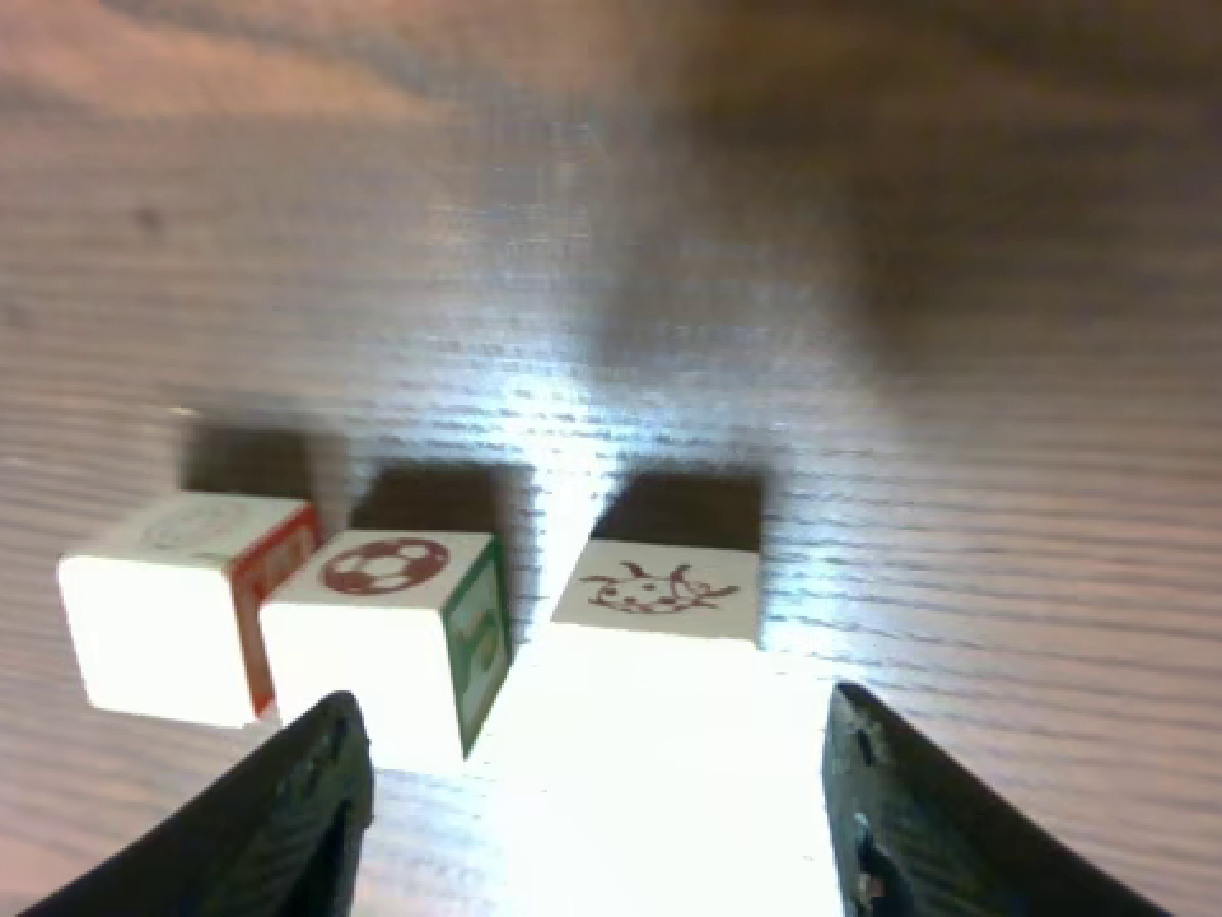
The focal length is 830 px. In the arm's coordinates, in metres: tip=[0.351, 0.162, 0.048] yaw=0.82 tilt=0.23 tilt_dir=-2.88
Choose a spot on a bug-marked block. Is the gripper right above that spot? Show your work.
Bug-marked block: pixel (650, 592)
Where the gripper would land: (620, 628)
Error right in the picture: about 0.004 m
Error up in the picture: about 0.001 m
Picture right, in the arm's axes = (cos(yaw), sin(yaw)) = (cos(0.82), sin(0.82)) = (0.682, 0.731)
Picture up, in the arm's axes = (-sin(yaw), cos(yaw)) = (-0.731, 0.682)
Move = error right * picture right + error up * picture up = 0.004 * (0.682, 0.731) + 0.001 * (-0.731, 0.682) = (0.002, 0.004) m
Goal = tip + move = (0.351, 0.162) + (0.002, 0.004) = (0.353, 0.166) m
Length of the move = sqrt(0.002^2 + 0.004^2) = 0.004 m
Lined up (within 0.02 m)? 0.004 < 0.02, so yes
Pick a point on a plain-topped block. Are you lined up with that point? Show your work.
Plain-topped block: pixel (169, 625)
Where the gripper would land: (620, 628)
Error right in the picture: about -0.076 m
Error up in the picture: about -0.008 m
Picture right, in the arm's axes = (cos(yaw), sin(yaw)) = (cos(0.82), sin(0.82)) = (0.682, 0.731)
Picture up, in the arm's axes = (-sin(yaw), cos(yaw)) = (-0.731, 0.682)
Move = error right * picture right + error up * picture up = -0.076 * (0.682, 0.731) + (-0.008) * (-0.731, 0.682) = (-0.046, -0.061) m
Goal = tip + move = (0.351, 0.162) + (-0.046, -0.061) = (0.305, 0.101) m
Length of the move = sqrt((-0.046)^2 + (-0.061)^2) = 0.076 m
Lined up (within 0.02 m)? 0.076 >= 0.02, so no
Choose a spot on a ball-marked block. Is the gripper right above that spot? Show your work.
Ball-marked block: pixel (385, 635)
Where the gripper would land: (620, 628)
Error right in the picture: about -0.036 m
Error up in the picture: about -0.005 m
Picture right, in the arm's axes = (cos(yaw), sin(yaw)) = (cos(0.82), sin(0.82)) = (0.682, 0.731)
Picture up, in the arm's axes = (-sin(yaw), cos(yaw)) = (-0.731, 0.682)
Move = error right * picture right + error up * picture up = -0.036 * (0.682, 0.731) + (-0.005) * (-0.731, 0.682) = (-0.021, -0.030) m
Goal = tip + move = (0.351, 0.162) + (-0.021, -0.030) = (0.330, 0.132) m
Length of the move = sqrt((-0.021)^2 + (-0.030)^2) = 0.037 m
Lined up (within 0.02 m)? 0.037 >= 0.02, so no
